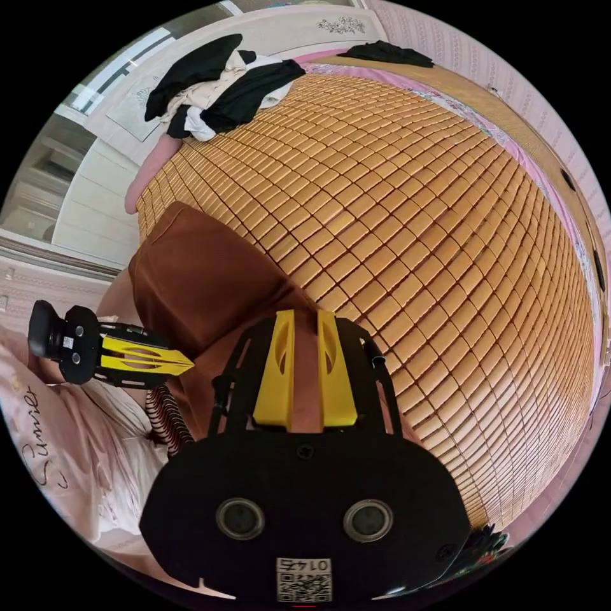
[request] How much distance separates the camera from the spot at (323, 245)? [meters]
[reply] about 0.219 meters
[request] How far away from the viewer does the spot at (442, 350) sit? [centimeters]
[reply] about 16.7 centimeters
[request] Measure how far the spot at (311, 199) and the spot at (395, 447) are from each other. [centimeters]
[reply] about 27.9 centimeters
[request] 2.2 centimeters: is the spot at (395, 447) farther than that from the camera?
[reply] yes
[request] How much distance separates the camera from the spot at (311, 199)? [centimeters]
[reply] about 23.0 centimeters
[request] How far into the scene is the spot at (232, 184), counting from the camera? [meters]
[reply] about 0.271 meters
